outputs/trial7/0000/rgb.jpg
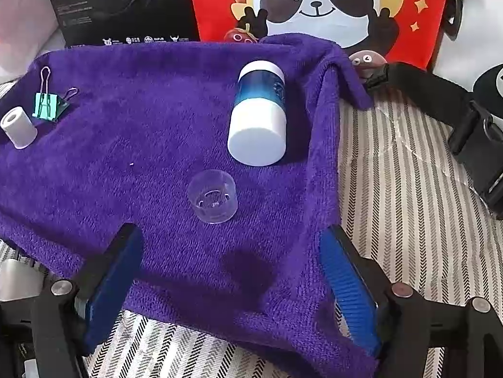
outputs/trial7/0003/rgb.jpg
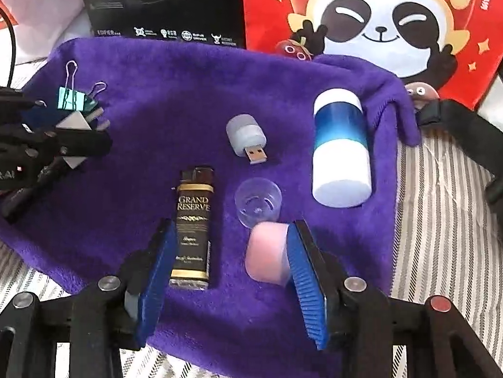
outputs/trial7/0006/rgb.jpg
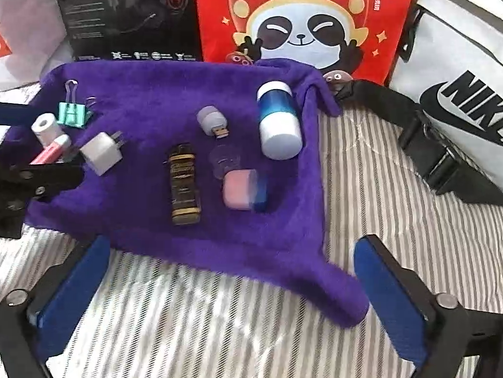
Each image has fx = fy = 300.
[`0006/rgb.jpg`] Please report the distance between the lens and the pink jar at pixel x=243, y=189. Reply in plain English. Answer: Close to 9 inches.
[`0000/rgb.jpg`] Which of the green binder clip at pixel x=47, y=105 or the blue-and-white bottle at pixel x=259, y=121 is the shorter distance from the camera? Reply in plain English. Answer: That's the blue-and-white bottle.
